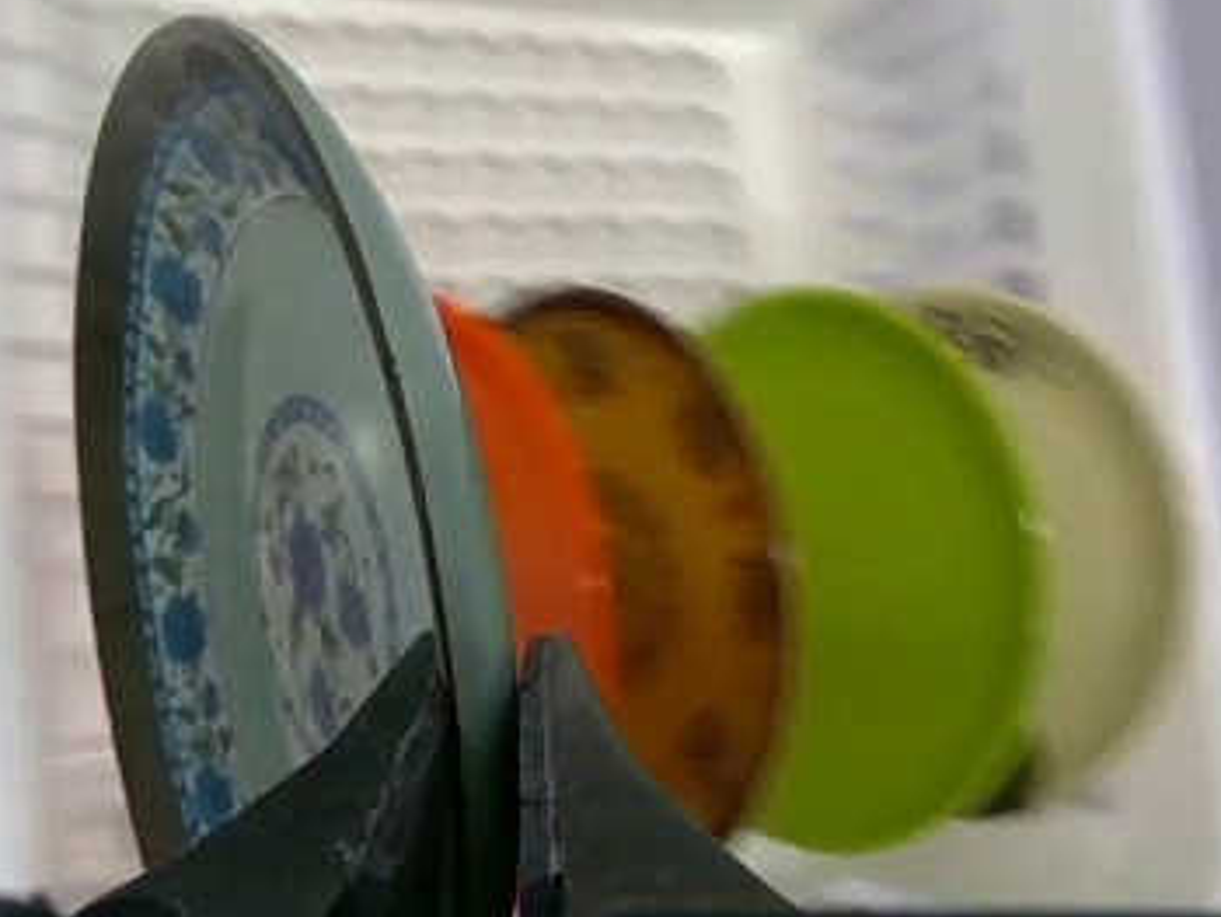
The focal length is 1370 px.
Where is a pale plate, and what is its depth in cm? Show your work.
Pixel: (1111, 542)
Endpoints: (1006, 298), (1133, 740)
Size in pixels = √((1133 − 1006)² + (740 − 298)²) = 460 px
Physical size ≈ 12.0 cm
Depth = focal length × physical size ÷ size in pixels = 1370 × 12.0 ÷ 460 = 35.7 cm
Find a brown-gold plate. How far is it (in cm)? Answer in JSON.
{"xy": [675, 556], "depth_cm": 31.8}
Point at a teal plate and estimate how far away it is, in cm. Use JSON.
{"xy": [277, 507], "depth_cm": 19.8}
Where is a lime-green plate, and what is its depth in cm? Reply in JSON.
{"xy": [901, 556], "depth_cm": 35.1}
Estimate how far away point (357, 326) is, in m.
0.16
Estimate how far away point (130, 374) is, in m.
0.23
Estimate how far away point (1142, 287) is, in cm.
36.2
